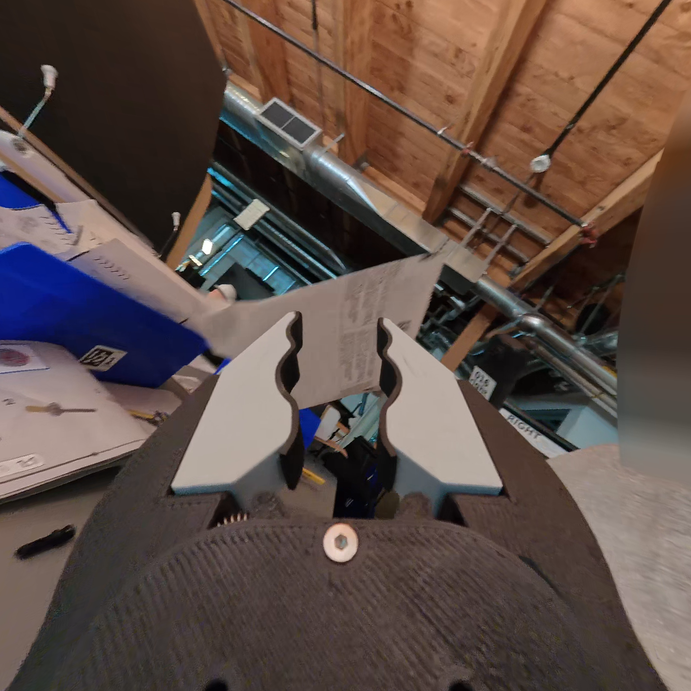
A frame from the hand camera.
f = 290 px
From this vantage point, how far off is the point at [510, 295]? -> 2.88 m
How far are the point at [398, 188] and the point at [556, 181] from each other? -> 1.78 m
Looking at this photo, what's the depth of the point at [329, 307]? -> 0.19 m
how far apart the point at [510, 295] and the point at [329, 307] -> 3.19 m
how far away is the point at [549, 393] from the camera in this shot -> 3.55 m
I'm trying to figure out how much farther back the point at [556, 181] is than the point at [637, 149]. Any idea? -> 0.49 m
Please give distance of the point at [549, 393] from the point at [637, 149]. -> 2.55 m
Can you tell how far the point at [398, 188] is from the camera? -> 3.69 m
